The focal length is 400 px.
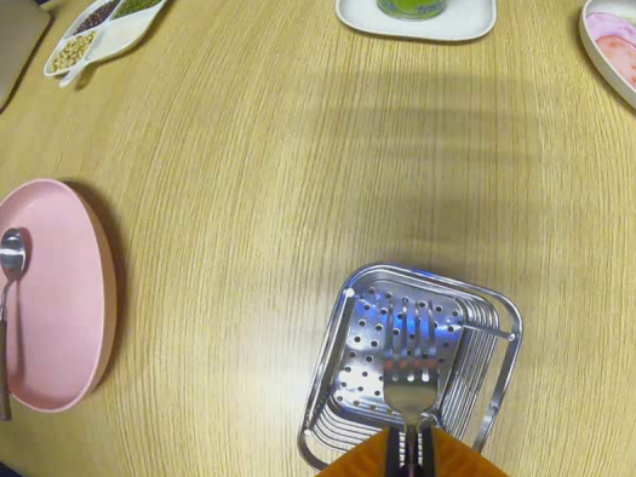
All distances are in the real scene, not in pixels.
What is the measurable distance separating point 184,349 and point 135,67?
299 mm

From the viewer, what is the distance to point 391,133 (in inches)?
10.38

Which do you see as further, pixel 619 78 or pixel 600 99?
pixel 600 99

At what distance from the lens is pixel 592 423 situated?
0.193m

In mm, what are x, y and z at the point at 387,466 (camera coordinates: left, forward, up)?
(-17, 102, -80)

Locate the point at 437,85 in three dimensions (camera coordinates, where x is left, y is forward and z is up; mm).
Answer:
(-82, 267, 134)

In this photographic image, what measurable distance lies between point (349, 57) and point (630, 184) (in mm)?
244

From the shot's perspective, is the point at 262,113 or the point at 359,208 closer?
the point at 359,208

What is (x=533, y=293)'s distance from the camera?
223 millimetres

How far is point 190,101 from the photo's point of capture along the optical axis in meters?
0.301

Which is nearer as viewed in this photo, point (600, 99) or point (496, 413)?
point (496, 413)

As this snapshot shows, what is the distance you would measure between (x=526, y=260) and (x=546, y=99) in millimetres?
149

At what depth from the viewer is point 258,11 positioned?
31.8 centimetres

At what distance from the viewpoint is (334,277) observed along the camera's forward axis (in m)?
0.248

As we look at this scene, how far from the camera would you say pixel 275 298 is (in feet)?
0.826

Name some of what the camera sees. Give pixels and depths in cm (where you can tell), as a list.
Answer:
- wooden table (293, 149): 27.3 cm
- fork (411, 389)
- pink plate (69, 306)
- wire cutlery holder (354, 354)

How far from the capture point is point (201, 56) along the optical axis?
0.313 m

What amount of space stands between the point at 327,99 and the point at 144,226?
17.0 centimetres
